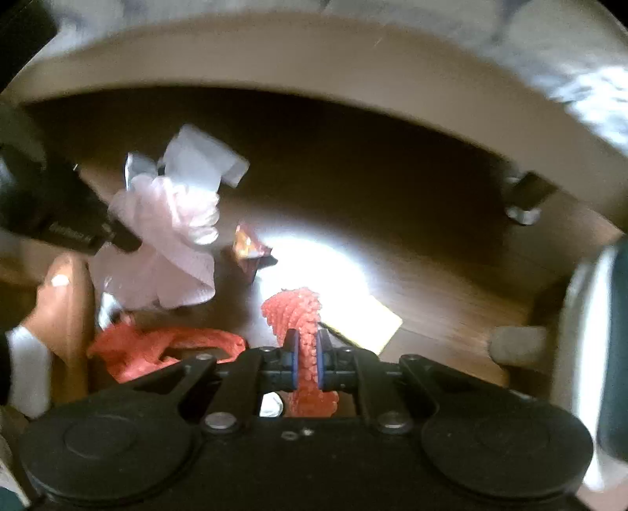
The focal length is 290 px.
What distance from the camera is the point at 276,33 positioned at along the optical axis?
0.459 ft

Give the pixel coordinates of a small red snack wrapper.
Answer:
[247, 252]

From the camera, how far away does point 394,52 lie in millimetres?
134

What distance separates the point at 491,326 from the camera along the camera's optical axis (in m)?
0.323

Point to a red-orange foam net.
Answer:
(302,315)

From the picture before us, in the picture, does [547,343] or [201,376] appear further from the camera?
[547,343]

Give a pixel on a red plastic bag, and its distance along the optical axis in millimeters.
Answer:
[157,350], 285 millimeters

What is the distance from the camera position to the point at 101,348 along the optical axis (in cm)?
28.6

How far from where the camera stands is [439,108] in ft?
0.543

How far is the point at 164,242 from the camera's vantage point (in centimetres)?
21.6

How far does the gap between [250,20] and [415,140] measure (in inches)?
12.54

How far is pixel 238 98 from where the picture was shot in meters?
0.413

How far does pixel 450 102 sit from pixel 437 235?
8.64 inches

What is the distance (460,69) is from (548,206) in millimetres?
377

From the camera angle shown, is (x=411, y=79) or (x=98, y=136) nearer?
(x=411, y=79)

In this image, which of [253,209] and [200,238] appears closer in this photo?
[200,238]

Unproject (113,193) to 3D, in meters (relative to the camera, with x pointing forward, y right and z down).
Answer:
(0.393, -0.325, -0.123)

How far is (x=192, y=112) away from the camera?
0.413 metres

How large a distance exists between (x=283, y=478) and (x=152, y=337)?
1.041ft

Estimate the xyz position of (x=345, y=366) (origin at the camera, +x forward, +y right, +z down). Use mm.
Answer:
(98, 12, 35)
